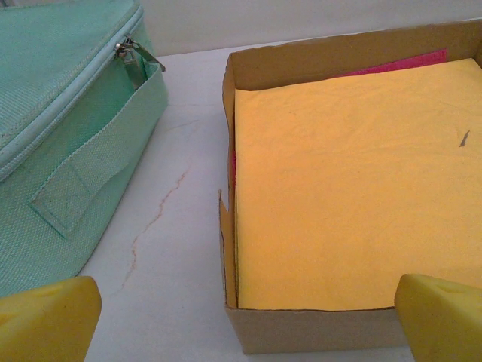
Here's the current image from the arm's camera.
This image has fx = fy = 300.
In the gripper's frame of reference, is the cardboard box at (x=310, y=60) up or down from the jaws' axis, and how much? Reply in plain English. Aligning the fingers with the cardboard box, as seen in the wrist camera, takes a vertical move of 0.055 m up.
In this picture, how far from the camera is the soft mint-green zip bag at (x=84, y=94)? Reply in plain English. The soft mint-green zip bag has a depth from the camera of 0.177 m.
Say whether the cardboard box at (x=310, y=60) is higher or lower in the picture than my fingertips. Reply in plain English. The cardboard box at (x=310, y=60) is higher in the picture.
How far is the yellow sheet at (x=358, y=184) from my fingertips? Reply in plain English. The yellow sheet is located 0.115 m from the end effector's fingertips.
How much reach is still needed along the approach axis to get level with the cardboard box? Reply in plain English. The forward offset of the cardboard box from the gripper's fingertips along the gripper's pointing direction is 0.196 m.
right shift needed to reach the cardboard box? yep
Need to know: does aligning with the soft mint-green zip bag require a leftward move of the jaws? yep
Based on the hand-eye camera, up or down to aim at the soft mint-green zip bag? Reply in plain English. In the camera picture, the vertical way to aim at the soft mint-green zip bag is up.
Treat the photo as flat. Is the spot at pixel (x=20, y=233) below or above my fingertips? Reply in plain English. The spot at pixel (x=20, y=233) appears above the fingertips in the photo.
